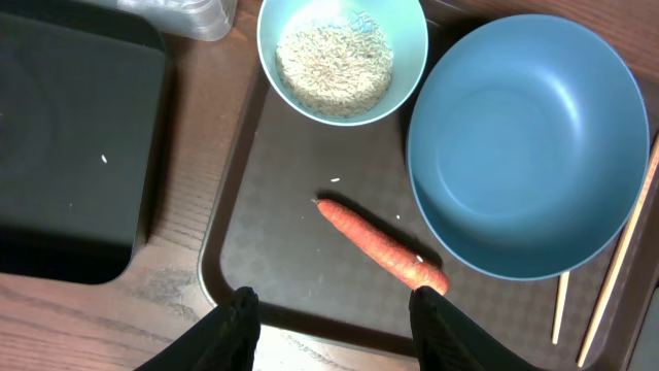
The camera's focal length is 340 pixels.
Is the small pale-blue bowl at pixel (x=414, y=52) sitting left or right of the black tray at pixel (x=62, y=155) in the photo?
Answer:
right
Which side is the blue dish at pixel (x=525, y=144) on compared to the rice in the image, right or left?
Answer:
right
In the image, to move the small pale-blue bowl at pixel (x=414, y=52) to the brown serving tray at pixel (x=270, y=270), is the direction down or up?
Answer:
down
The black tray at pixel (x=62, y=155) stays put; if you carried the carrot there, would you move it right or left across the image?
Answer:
left
